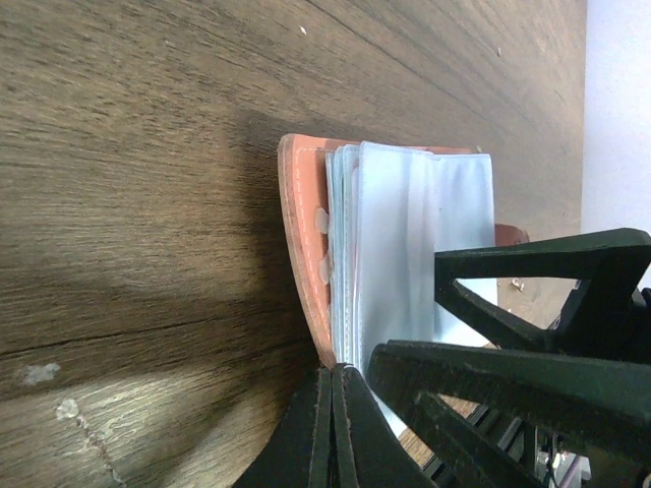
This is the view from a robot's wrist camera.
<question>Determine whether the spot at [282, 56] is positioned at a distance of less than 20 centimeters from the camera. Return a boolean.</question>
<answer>true</answer>
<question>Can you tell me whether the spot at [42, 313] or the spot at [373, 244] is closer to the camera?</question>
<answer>the spot at [42, 313]</answer>
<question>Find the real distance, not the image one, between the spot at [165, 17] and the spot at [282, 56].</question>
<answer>3.3 centimeters</answer>
